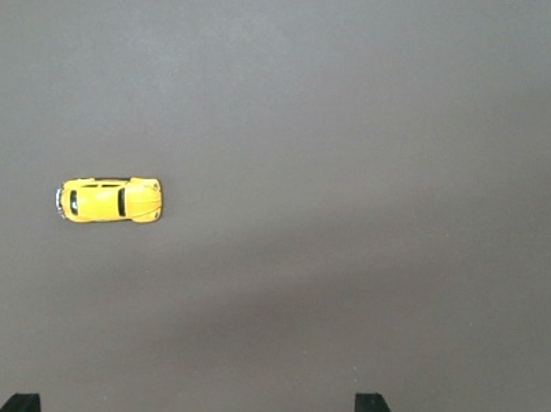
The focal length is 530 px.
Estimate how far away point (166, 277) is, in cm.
59.6
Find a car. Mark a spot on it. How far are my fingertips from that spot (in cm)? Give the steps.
Where the fingertips would meet: at (199, 402), depth: about 16.4 cm
Car: at (110, 200), depth: about 54.8 cm
Forward = object depth - fingertip depth = 54.8 - 16.4 = 38.4 cm
Right of the fingertips: about -11.6 cm
Down from the fingertips: about -6.3 cm
Total distance = sqrt(forward^2 + right^2 + down^2) = sqrt(38.4^2 + (-11.6)^2 + (-6.3)^2) = 40.6 cm
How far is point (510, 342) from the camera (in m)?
0.617
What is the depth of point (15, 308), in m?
0.596
